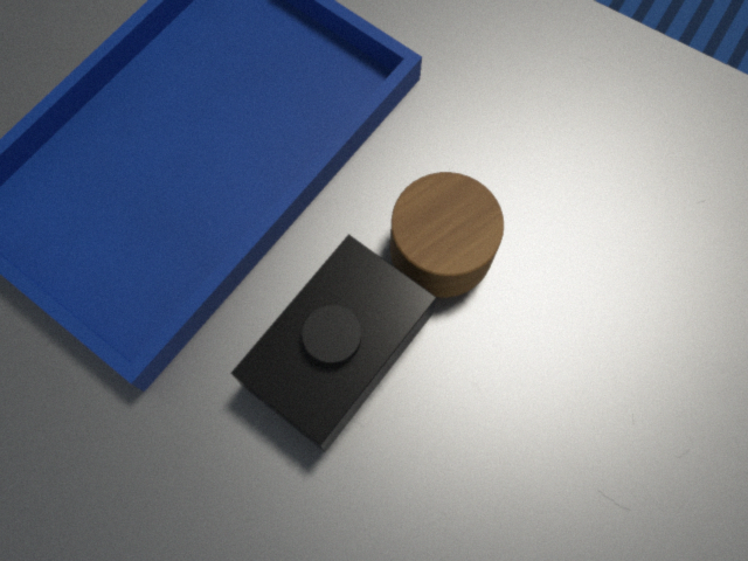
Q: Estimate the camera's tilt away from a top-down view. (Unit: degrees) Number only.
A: 19
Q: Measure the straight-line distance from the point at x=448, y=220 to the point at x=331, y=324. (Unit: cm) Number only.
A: 7.6
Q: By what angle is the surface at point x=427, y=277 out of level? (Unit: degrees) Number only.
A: 89
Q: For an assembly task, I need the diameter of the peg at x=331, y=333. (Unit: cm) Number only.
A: 2.6
